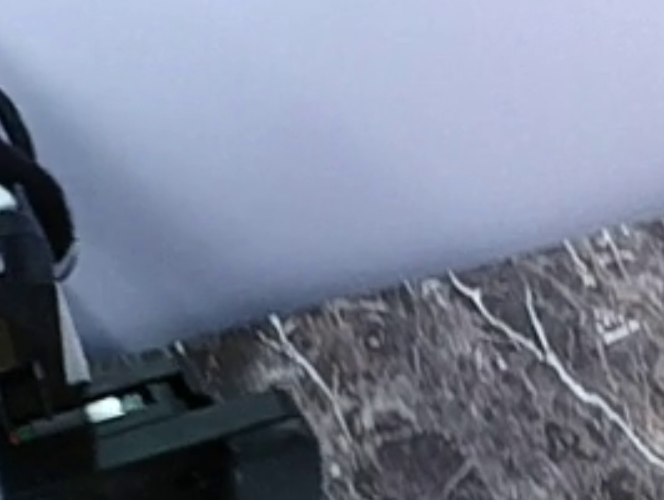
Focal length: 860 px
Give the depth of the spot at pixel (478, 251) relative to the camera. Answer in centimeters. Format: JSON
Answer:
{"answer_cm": 80.8}
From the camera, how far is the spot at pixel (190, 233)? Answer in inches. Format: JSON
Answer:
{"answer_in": 28.0}
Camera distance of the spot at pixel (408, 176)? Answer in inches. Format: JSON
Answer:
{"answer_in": 29.6}
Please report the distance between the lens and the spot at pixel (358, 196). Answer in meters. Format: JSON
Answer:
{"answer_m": 0.746}
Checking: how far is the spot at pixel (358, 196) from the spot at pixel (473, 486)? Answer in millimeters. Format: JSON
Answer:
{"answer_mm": 287}
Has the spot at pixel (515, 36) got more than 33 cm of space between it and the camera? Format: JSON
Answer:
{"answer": true}
